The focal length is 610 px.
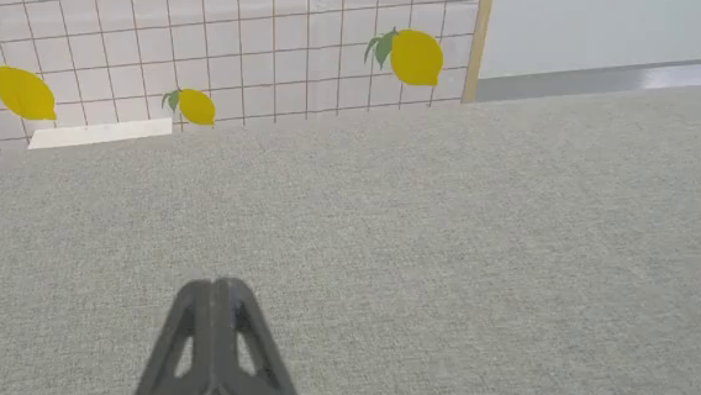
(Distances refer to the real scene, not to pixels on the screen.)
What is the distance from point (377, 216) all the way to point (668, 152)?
0.607 ft

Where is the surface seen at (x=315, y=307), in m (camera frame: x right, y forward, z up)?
(-0.015, 0.260, -0.047)

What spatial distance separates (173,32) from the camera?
33.32 inches

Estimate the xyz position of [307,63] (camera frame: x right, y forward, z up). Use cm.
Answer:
(-6.6, 93.0, 19.9)

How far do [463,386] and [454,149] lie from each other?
7.43 inches

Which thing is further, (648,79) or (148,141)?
(648,79)

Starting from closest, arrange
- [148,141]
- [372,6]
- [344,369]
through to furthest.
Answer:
[344,369], [148,141], [372,6]

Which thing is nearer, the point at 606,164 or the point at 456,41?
the point at 606,164

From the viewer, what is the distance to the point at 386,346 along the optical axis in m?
0.246

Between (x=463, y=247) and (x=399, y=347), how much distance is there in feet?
0.245

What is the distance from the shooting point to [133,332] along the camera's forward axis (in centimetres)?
24.1

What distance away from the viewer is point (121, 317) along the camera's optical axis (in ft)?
0.808

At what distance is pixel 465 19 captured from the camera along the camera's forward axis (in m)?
0.962

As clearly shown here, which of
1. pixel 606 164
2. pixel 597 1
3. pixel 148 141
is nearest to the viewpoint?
pixel 606 164

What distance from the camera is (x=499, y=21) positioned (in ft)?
3.853

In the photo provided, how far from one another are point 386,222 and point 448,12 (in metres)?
0.696

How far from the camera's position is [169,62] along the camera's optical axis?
865 millimetres

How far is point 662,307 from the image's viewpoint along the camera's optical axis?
279 mm

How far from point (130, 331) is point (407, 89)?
809 mm

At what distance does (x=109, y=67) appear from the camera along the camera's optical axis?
842 mm

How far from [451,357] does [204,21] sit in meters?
0.723

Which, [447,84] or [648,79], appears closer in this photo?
[447,84]

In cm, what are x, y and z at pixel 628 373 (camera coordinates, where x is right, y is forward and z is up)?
(10.1, 24.7, -6.6)
